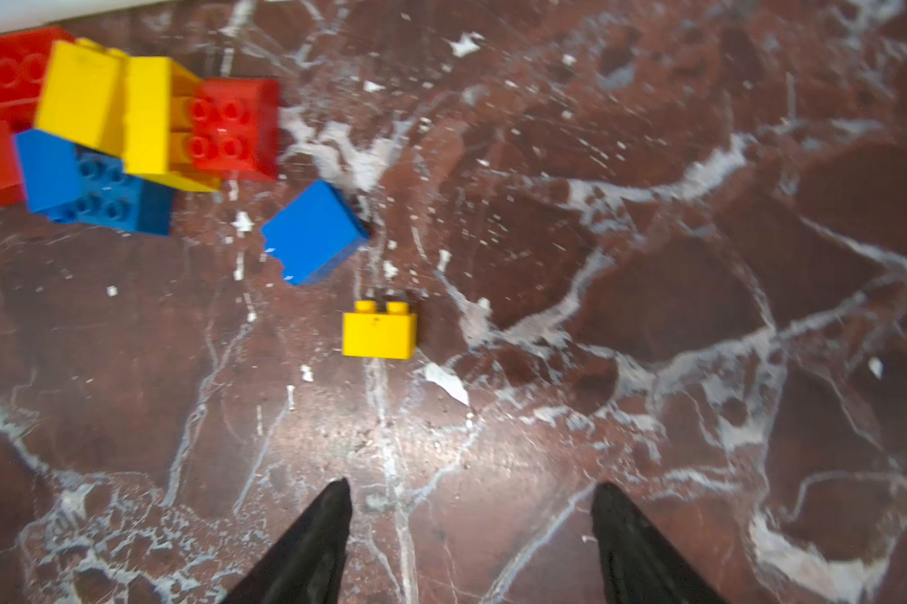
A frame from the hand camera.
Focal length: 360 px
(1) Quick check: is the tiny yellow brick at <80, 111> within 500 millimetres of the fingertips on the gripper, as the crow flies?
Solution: yes
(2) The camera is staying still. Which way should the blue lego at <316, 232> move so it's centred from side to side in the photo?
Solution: right
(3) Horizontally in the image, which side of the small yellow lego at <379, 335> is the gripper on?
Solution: right
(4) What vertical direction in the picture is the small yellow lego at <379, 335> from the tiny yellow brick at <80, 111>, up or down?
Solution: down
